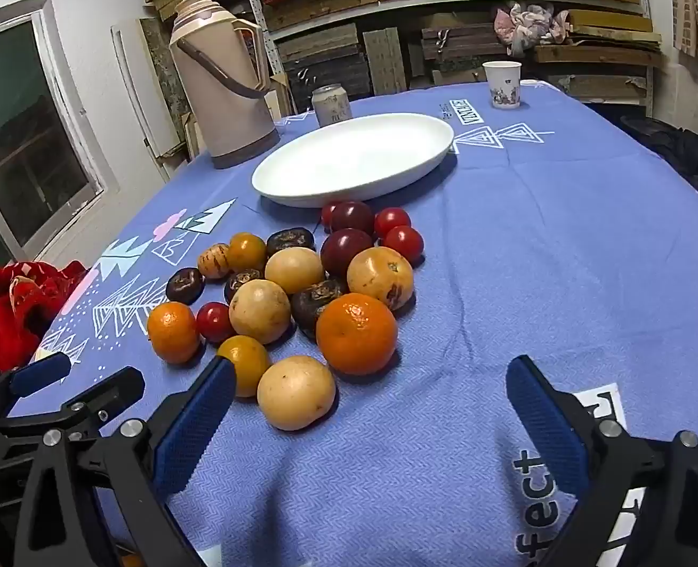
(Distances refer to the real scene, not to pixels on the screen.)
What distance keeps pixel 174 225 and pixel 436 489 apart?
0.491 m

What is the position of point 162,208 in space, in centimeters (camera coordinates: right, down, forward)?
(-35.9, -13.7, 54.2)

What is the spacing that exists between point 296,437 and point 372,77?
155.6cm

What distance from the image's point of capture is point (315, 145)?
471 millimetres

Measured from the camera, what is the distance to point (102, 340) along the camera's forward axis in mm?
291

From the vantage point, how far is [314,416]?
16.2 cm

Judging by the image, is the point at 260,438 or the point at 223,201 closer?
the point at 260,438

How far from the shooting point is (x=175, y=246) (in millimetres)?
400

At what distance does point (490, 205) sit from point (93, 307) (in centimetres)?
49.9

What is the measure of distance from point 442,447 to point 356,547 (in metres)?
0.065

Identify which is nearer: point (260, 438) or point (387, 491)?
point (387, 491)

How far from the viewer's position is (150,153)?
137.3cm

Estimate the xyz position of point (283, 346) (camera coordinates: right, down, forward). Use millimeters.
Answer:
(-46, 44, 223)

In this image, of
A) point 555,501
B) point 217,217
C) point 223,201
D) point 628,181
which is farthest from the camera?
point 223,201

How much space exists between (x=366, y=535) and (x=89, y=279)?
0.524 meters

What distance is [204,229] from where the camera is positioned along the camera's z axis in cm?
40.5

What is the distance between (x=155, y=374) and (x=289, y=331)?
0.126 meters

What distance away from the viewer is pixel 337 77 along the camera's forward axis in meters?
1.326

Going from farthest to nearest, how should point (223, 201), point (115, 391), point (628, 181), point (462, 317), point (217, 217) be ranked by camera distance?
1. point (223, 201)
2. point (217, 217)
3. point (628, 181)
4. point (462, 317)
5. point (115, 391)

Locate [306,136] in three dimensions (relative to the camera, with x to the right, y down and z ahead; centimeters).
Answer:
(-6.9, -22.8, 47.1)

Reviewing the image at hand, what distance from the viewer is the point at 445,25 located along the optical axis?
1.080m

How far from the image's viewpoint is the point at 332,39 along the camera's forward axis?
1194mm

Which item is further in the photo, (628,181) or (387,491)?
(628,181)
